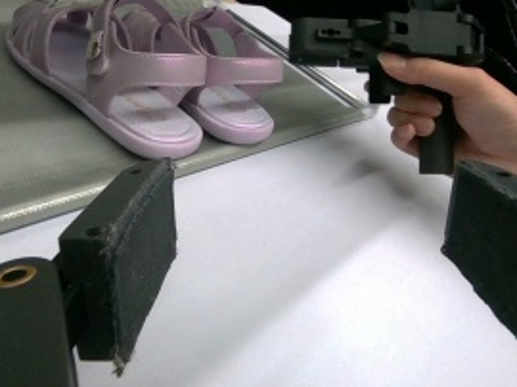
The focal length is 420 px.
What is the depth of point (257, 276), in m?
0.213
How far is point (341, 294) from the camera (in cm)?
22.6
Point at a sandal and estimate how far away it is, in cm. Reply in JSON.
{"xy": [125, 75], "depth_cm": 22.0}
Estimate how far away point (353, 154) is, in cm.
36.2
